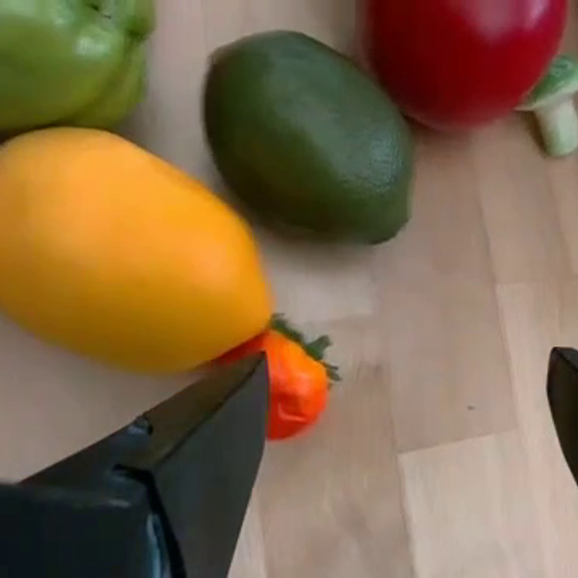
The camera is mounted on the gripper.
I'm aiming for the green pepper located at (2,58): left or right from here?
left

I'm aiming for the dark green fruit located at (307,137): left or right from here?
left

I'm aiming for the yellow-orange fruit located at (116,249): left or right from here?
left

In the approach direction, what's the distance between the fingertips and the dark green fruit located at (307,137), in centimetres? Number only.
5.2

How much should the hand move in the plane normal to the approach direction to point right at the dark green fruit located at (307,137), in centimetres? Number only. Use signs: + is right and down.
[-2.3, -4.5]

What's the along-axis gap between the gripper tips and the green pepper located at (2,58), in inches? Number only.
1.2

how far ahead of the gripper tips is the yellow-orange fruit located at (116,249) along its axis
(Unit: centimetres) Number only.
1.8

